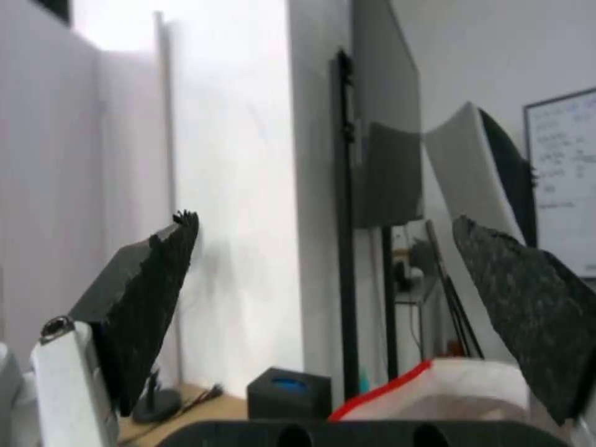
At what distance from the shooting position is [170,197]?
1.108m

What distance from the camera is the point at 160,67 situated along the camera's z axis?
1099 mm

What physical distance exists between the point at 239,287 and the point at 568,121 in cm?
264.9

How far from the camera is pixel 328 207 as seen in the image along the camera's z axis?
1.012m

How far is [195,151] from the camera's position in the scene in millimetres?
1059

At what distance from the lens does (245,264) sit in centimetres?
96.6

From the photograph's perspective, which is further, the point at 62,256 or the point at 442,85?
the point at 442,85

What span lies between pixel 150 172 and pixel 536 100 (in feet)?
9.622

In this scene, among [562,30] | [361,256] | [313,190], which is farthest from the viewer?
[562,30]

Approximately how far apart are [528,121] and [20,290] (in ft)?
10.379

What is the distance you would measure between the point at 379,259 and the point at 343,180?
0.540 meters

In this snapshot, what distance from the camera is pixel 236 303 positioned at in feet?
3.247

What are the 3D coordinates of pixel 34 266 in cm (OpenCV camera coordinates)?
(-90.2, 10.8, 101.7)

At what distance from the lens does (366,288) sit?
1.182 metres

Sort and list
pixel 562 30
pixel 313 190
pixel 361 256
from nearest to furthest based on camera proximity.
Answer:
pixel 313 190, pixel 361 256, pixel 562 30

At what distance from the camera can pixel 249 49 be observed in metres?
0.928

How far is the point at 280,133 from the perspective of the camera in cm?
88.0

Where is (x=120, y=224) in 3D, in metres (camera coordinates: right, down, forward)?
(-0.742, 0.002, 1.239)

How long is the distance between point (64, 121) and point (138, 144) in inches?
10.22

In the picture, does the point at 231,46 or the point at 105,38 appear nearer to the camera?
the point at 231,46

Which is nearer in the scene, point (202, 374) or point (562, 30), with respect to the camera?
point (202, 374)

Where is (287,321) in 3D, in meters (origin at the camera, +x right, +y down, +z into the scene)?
(-0.038, 0.216, 0.892)

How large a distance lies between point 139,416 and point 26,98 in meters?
0.872
